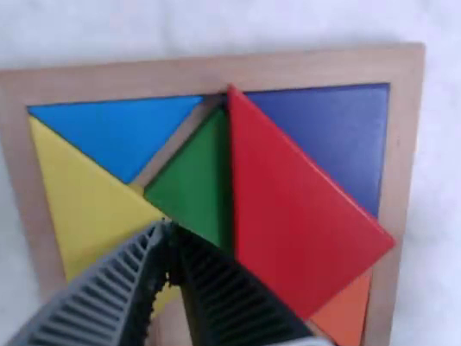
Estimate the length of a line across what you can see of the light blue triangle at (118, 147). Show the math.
True size ≈ 2.6 cm
Edges: (116, 100), (121, 180)
Size in pixels = sqrt((121 - 116)^2 + (180 - 100)^2) = 80 px
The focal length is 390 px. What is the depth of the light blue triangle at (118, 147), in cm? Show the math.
Depth = focal length * true size / size in pixels = 390 * 2.6 / 80 = 12.7 cm
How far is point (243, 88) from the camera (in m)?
0.117
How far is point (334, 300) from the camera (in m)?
0.147
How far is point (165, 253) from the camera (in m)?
0.119
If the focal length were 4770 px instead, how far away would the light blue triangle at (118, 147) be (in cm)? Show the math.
Depth = focal length * true size / size in pixels = 4770 * 2.6 / 80 = 155.0 cm
